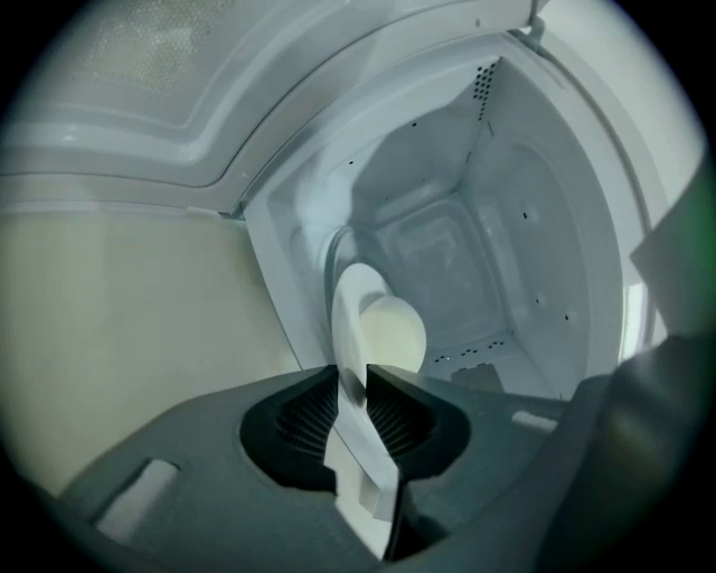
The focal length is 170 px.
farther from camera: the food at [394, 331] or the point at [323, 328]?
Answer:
the food at [394, 331]
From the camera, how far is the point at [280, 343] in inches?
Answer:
5.2 in
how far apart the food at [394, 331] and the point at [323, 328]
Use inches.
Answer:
2.3 in
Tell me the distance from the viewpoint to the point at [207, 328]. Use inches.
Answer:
3.5 in
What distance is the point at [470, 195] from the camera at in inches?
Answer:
8.9 in
